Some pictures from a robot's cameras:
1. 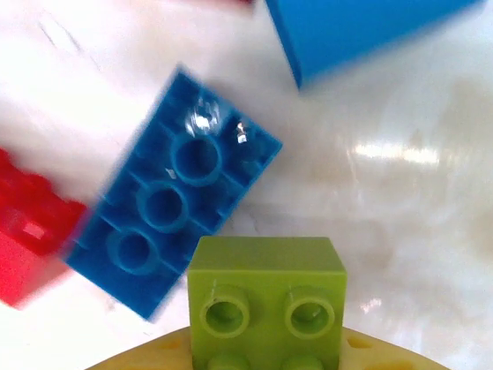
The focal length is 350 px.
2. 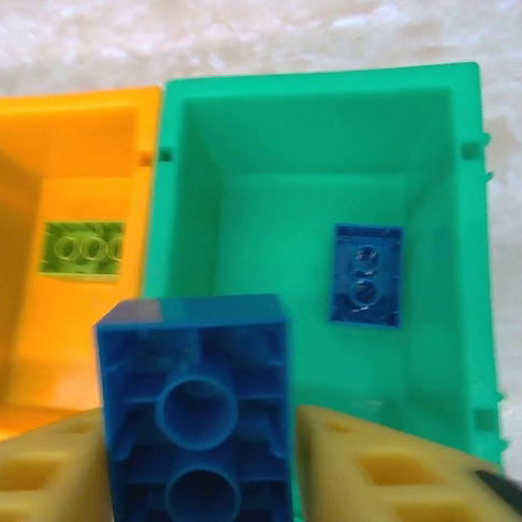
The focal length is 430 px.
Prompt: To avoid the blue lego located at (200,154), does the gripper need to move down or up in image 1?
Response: down

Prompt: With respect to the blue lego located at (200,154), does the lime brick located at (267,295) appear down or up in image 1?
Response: down

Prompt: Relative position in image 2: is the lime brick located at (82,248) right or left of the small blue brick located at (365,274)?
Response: left

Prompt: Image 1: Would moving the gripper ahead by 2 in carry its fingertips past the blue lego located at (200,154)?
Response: yes

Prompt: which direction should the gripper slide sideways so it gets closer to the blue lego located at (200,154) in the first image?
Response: left

